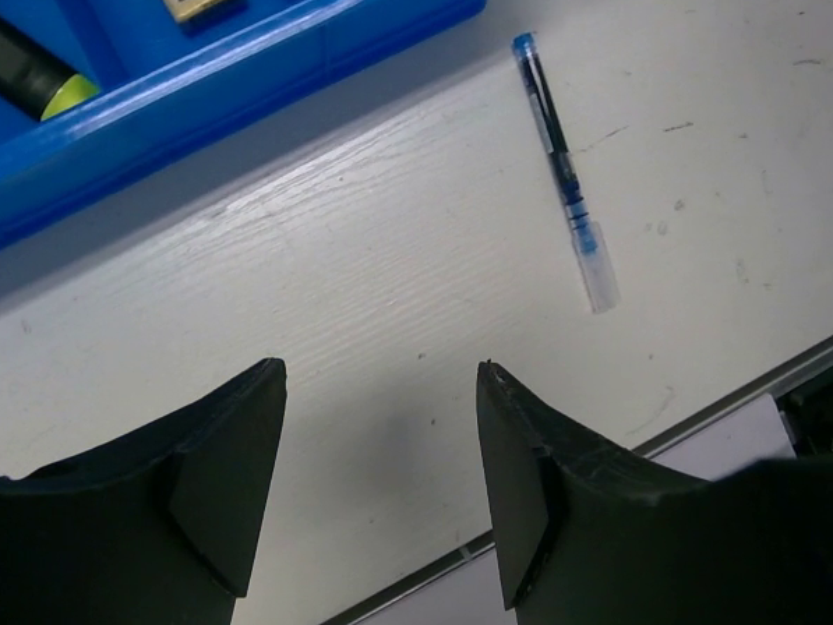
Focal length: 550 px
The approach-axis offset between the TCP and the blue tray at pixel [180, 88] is 8.4 cm.
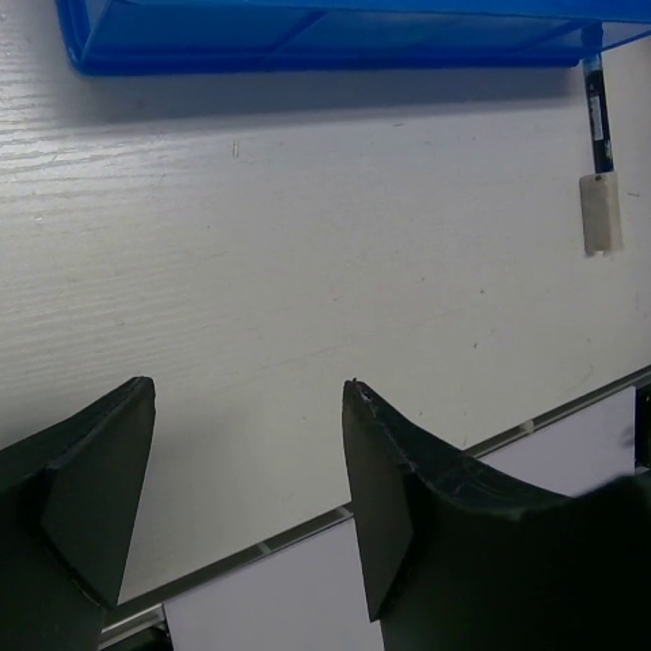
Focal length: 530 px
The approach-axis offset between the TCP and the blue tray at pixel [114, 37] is 12.5 cm.
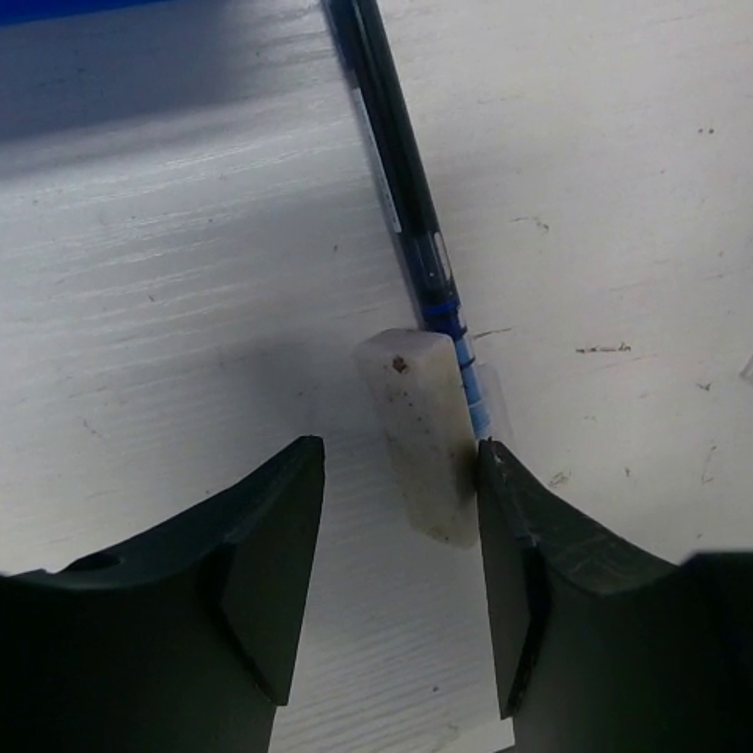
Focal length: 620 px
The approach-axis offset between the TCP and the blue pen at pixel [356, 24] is 4.7 cm.
